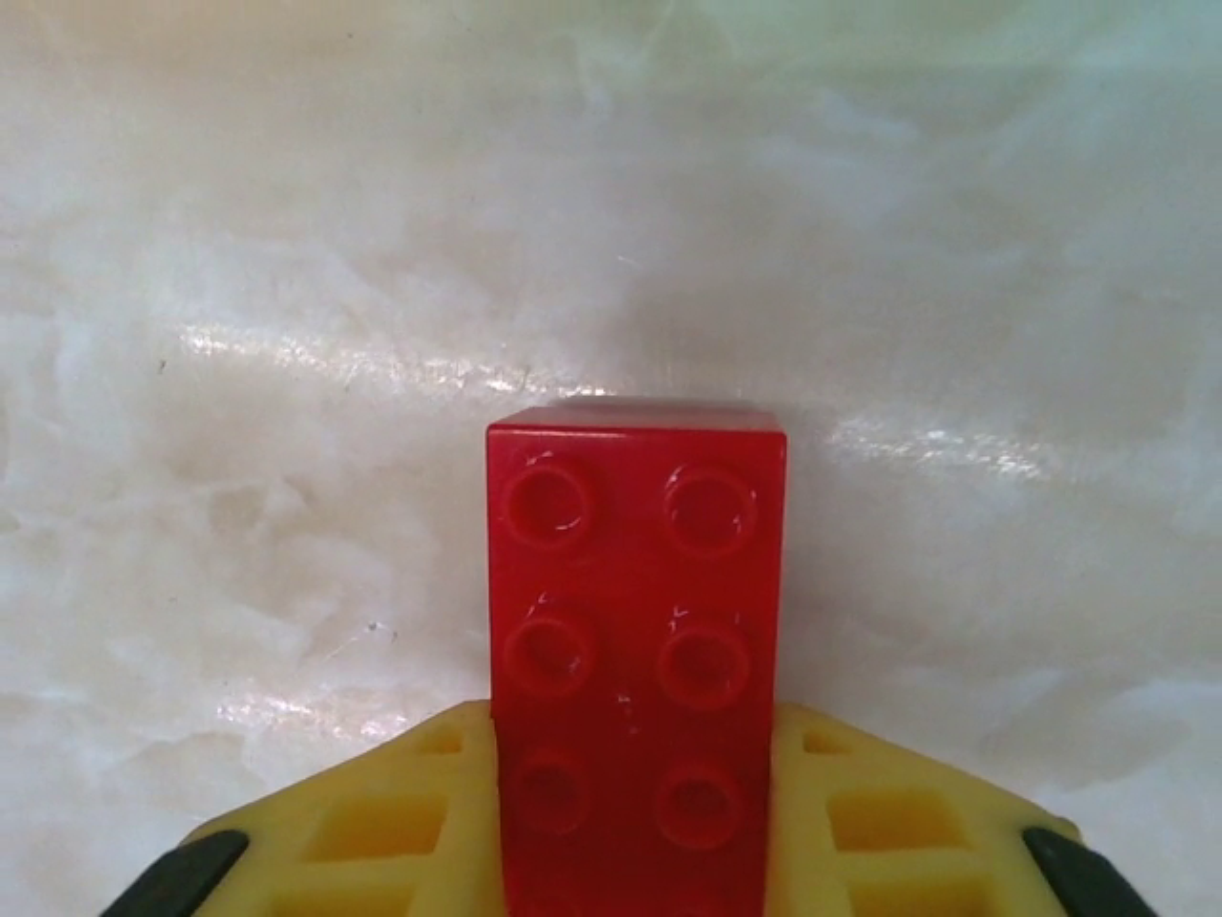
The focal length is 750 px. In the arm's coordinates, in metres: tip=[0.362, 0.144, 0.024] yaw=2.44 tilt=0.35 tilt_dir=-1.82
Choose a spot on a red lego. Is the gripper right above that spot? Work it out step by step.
Red lego: at (634, 574)
Going straight down, the gripper lands at: (616, 750)
Error right in the picture: about 0.004 m
Error up in the picture: about 0.026 m
Picture right, in the arm's axes = (cos(yaw), sin(yaw)) = (cos(2.44), sin(2.44)) = (-0.764, 0.645)
Picture up, in the arm's axes = (-sin(yaw), cos(yaw)) = (-0.645, -0.764)
Move = error right * picture right + error up * picture up = 0.004 * (-0.764, 0.645) + 0.026 * (-0.645, -0.764) = (-0.020, -0.017) m
New position = tip + move = (0.362, 0.144) + (-0.020, -0.017) = (0.342, 0.127) m
Length of the move = sqrt((-0.020)^2 + (-0.017)^2) = 0.026 m
Lined up (within 0.02 m)? 0.026 >= 0.02, so no
